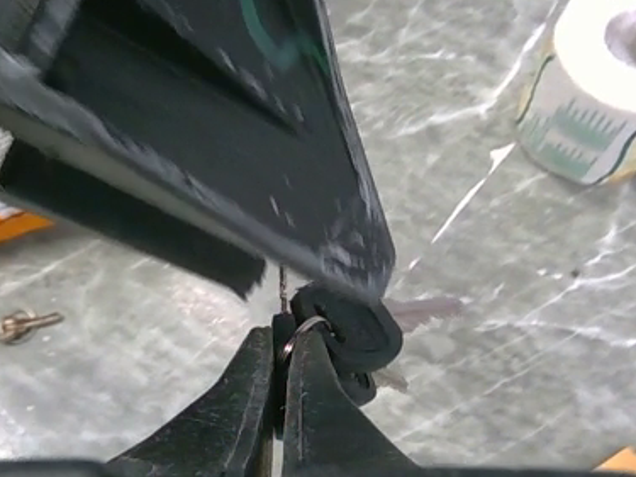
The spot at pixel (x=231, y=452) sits 0.080 meters from the camera.
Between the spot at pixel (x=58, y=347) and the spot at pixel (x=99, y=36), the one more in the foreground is the spot at pixel (x=99, y=36).
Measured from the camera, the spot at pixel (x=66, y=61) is 0.107 meters away.
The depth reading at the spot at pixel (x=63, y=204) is 0.177 meters.
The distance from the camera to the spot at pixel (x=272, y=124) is 0.126 meters.
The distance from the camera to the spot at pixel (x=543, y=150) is 0.458 meters.
